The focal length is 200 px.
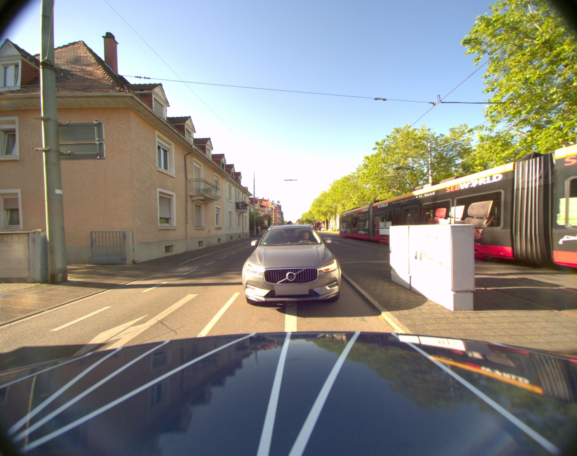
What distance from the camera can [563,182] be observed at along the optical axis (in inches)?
201

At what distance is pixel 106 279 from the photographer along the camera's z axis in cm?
710

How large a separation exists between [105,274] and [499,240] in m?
13.9

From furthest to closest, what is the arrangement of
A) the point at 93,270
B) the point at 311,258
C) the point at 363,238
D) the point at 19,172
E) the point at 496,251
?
1. the point at 363,238
2. the point at 19,172
3. the point at 93,270
4. the point at 496,251
5. the point at 311,258

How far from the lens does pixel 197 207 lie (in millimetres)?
16244

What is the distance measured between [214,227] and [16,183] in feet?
37.4

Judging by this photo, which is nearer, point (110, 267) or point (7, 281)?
point (7, 281)

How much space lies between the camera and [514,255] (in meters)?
6.12

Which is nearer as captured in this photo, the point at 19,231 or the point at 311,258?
the point at 311,258

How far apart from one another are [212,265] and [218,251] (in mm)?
5168

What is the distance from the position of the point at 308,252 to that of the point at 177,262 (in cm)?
842

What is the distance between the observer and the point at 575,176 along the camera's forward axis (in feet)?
16.0

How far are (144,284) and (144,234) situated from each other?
434 centimetres

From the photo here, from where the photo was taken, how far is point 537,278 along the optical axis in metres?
5.58

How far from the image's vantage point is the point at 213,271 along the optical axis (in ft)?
28.0

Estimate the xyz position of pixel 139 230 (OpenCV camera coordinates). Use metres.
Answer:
(-7.21, 0.00, 9.76)

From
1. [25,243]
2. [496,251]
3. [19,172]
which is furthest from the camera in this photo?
[19,172]

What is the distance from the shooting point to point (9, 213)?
31.6 feet

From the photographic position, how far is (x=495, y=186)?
6750 mm

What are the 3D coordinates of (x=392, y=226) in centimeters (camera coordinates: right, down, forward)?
(672, -27, 1324)

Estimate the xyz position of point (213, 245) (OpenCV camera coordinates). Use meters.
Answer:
(-6.99, 1.42, 18.70)

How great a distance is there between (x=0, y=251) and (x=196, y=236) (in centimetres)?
967

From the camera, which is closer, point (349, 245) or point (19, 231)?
point (19, 231)
